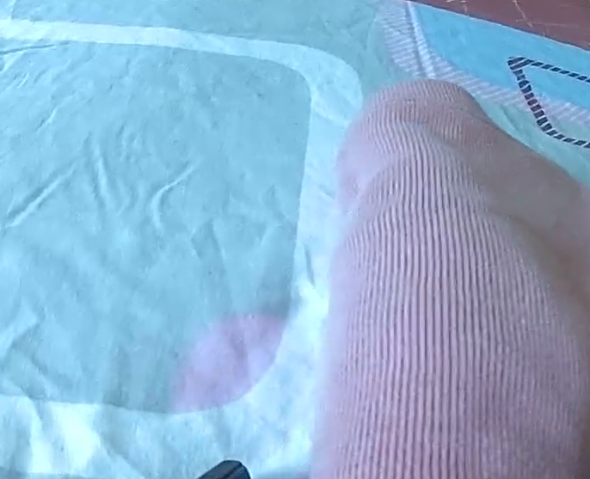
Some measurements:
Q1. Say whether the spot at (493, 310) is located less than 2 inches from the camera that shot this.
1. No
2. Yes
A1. 1

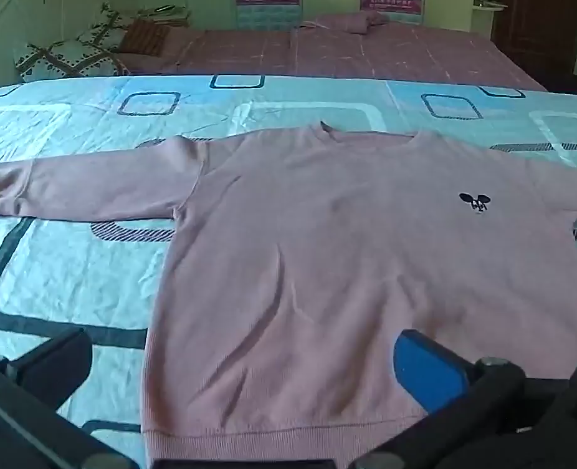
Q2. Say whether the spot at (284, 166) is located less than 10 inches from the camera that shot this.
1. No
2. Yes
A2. 1

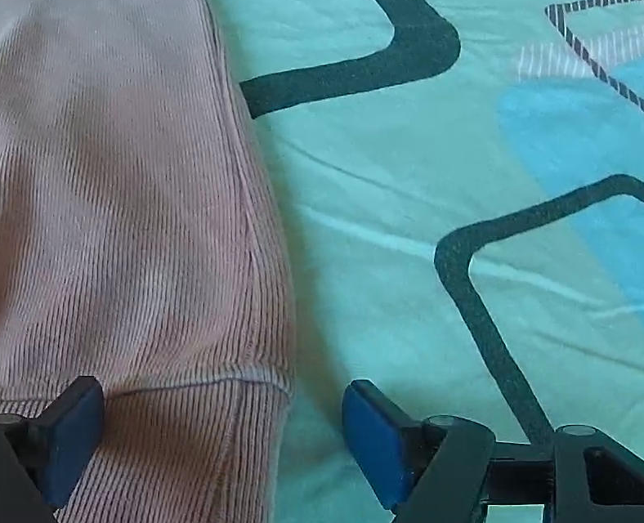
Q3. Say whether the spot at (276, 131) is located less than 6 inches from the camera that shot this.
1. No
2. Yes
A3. 1

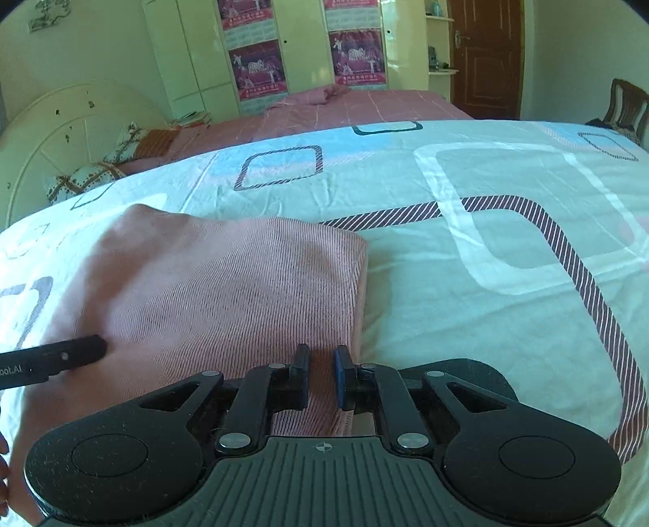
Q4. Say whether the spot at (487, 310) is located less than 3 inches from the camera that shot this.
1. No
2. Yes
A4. 1

